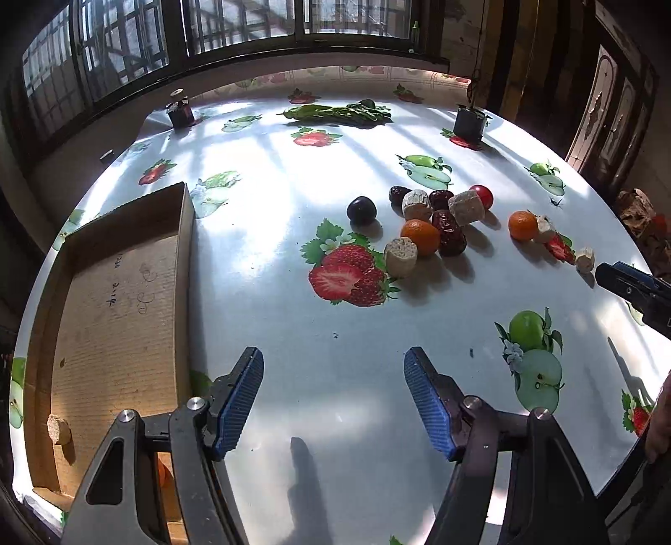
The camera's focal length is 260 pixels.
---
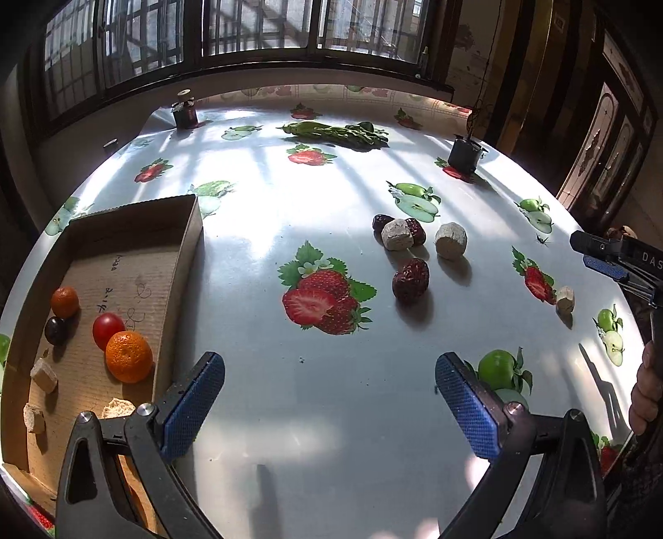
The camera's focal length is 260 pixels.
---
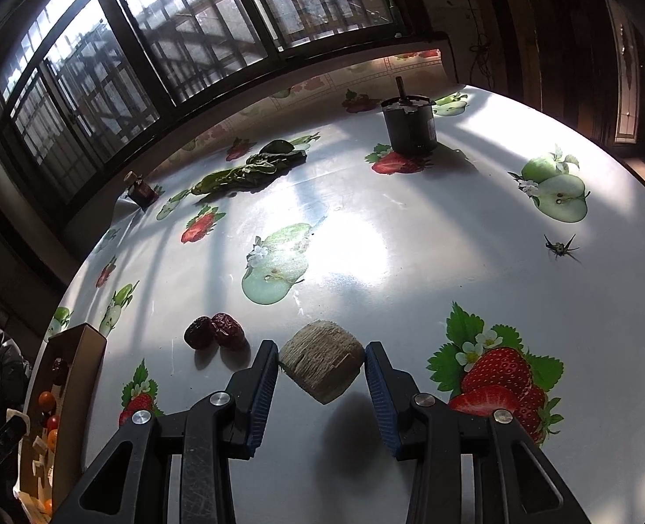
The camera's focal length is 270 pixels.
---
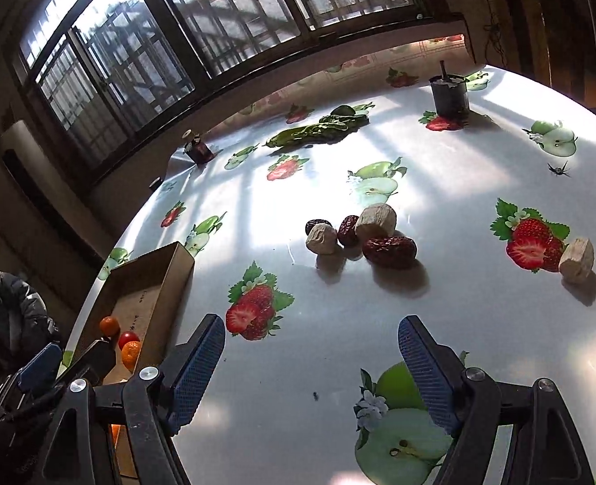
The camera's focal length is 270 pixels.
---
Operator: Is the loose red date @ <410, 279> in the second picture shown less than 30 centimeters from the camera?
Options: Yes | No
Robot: Yes
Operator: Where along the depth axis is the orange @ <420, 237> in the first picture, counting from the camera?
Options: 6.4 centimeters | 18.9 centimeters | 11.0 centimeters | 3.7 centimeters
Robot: 18.9 centimeters
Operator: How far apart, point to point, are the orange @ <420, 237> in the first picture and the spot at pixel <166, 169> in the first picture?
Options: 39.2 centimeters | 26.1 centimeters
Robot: 39.2 centimeters
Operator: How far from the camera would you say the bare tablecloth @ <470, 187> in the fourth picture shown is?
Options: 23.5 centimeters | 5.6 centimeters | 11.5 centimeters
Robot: 23.5 centimeters
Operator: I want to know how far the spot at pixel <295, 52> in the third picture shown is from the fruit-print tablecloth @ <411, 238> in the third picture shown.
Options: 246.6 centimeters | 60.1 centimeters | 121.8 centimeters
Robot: 121.8 centimeters
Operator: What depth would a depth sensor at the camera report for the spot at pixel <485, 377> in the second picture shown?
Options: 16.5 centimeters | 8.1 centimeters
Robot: 16.5 centimeters
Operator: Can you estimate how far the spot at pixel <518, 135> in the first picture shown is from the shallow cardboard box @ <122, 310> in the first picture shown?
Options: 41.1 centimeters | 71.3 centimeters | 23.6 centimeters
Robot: 71.3 centimeters
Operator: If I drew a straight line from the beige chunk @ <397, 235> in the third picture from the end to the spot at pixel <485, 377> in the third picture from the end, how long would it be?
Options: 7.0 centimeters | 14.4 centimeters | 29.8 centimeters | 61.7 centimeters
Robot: 14.4 centimeters
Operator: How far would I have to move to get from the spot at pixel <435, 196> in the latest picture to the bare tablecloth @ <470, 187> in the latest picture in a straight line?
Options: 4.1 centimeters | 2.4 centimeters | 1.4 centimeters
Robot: 4.1 centimeters
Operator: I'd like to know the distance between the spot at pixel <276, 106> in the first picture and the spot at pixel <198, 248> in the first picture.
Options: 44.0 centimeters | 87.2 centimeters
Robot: 44.0 centimeters
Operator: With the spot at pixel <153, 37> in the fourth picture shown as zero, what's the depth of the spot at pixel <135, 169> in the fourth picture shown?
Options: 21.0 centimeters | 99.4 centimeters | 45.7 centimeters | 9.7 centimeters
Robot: 45.7 centimeters
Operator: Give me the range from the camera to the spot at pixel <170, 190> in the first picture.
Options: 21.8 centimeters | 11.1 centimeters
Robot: 21.8 centimeters
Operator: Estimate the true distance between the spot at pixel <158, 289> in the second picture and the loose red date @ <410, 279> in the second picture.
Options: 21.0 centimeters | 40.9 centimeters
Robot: 21.0 centimeters
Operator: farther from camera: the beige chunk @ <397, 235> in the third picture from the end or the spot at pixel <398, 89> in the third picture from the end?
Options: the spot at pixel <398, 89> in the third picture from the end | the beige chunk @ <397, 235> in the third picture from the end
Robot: the spot at pixel <398, 89> in the third picture from the end
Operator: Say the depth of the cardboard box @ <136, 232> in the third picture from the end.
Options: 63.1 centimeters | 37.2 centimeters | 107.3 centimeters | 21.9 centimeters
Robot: 21.9 centimeters
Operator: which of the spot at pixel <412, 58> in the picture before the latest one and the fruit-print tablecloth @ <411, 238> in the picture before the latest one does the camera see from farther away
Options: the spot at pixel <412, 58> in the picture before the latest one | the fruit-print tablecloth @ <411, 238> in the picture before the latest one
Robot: the spot at pixel <412, 58> in the picture before the latest one
